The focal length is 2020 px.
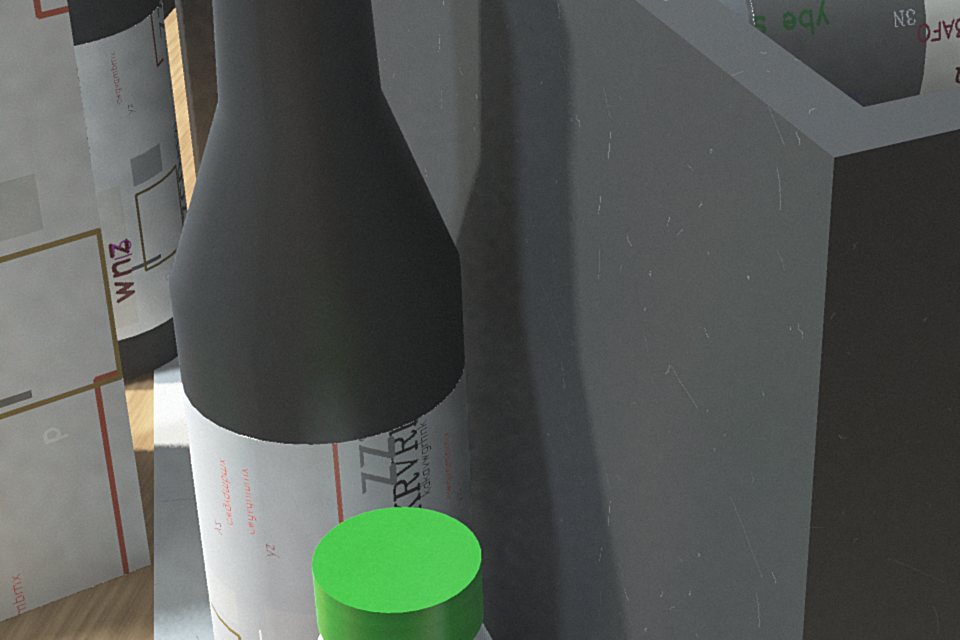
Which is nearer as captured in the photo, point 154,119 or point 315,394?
point 315,394

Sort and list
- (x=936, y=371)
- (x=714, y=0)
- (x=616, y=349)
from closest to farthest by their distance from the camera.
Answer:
(x=936, y=371), (x=714, y=0), (x=616, y=349)

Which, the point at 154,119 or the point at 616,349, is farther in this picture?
the point at 154,119

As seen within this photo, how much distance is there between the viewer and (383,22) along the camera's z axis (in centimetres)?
45.0

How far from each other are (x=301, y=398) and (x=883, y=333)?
0.141 metres

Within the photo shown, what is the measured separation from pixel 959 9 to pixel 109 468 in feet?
0.855

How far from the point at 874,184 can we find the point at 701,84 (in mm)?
39

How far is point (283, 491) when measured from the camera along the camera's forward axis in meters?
0.410

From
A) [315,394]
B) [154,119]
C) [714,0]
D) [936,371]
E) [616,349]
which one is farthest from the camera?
[154,119]

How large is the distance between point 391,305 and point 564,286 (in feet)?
0.118

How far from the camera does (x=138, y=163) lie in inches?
23.94

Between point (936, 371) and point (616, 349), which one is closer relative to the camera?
point (936, 371)

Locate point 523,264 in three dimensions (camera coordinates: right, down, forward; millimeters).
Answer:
(9, -11, 400)

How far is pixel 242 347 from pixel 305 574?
0.055 m

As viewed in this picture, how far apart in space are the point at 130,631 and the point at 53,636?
0.80 inches

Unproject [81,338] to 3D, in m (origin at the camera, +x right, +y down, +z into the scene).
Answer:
(-0.101, 0.005, 0.515)

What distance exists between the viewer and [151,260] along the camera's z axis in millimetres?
625

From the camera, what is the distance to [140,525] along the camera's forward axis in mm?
552

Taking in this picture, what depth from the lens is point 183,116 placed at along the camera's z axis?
0.806 m

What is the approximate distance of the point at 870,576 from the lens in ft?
1.039

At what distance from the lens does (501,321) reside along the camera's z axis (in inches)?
16.55

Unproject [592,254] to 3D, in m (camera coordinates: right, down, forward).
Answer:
(0.020, -0.012, 0.364)

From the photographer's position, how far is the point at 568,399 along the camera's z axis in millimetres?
393
